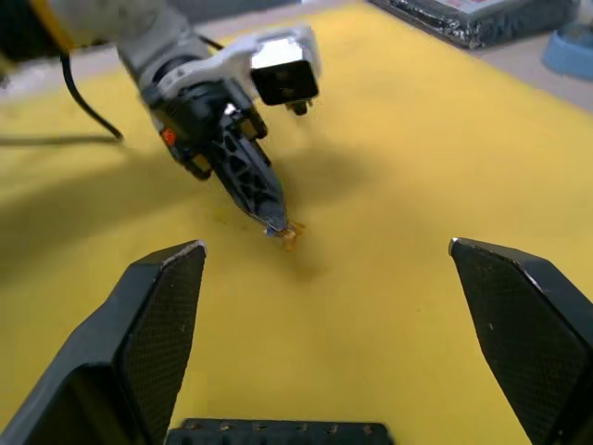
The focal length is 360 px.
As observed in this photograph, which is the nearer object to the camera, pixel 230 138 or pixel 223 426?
pixel 223 426

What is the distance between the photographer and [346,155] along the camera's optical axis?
293mm

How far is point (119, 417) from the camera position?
0.203 ft

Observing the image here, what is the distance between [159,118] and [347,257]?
141 mm

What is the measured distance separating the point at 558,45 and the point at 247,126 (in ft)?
1.313

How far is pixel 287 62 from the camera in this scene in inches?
8.15

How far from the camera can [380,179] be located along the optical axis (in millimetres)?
271

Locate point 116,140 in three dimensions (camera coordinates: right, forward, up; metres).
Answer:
(-0.161, 0.327, 0.072)

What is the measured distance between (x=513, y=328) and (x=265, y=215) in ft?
0.474

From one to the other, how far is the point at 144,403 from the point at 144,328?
0.013 meters

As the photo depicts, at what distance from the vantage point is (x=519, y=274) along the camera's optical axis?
2.85 inches

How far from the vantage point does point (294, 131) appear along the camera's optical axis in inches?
12.58

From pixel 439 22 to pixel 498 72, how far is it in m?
0.153

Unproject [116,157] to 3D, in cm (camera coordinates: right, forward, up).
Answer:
(-15.3, 31.1, 5.4)

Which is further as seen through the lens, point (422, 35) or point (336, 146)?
point (422, 35)

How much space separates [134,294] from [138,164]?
10.33 inches

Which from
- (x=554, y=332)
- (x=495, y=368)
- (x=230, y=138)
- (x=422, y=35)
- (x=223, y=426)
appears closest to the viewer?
(x=554, y=332)

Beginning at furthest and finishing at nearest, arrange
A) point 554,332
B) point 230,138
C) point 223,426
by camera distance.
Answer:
point 230,138, point 223,426, point 554,332

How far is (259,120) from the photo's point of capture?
221mm

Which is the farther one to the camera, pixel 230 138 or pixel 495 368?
pixel 230 138

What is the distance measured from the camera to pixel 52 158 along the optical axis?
0.316m

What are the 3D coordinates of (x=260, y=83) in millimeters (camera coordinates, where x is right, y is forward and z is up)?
(-21, 222, 83)

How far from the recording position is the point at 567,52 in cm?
40.0
